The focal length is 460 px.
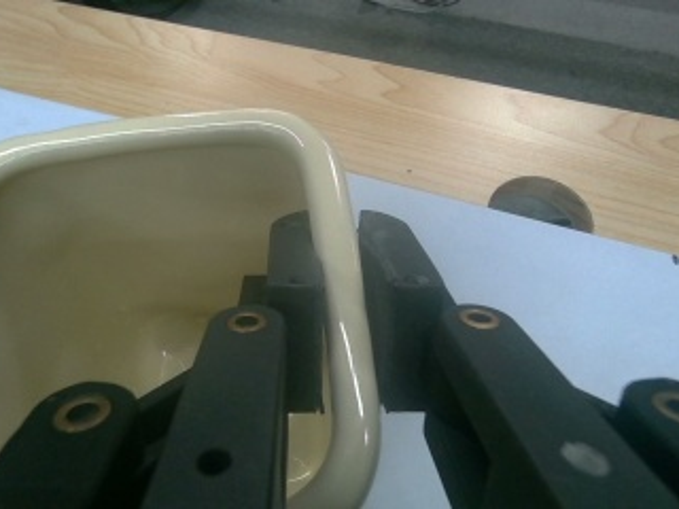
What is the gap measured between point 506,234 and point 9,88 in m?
0.31

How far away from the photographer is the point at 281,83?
281 millimetres

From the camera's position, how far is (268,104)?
27.2cm

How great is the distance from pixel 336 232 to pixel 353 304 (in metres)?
0.01

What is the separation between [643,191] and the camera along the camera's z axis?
9.63 inches

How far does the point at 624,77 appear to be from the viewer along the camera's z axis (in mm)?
1267

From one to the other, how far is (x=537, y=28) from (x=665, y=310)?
1.42m

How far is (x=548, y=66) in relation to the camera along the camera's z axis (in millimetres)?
1282

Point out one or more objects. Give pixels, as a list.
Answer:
- cup [117,308]

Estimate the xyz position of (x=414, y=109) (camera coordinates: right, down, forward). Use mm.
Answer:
(43, -84, 271)

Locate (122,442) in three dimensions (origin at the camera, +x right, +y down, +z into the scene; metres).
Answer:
(-0.026, 0.022, 0.052)

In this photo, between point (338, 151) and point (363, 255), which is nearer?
point (363, 255)

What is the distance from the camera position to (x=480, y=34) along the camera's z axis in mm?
1344

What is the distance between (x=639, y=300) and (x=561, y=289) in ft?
0.10

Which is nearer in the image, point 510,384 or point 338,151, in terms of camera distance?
point 510,384

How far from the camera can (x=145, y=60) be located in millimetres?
291

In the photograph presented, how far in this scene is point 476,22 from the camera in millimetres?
1372

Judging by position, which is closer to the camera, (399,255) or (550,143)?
(399,255)
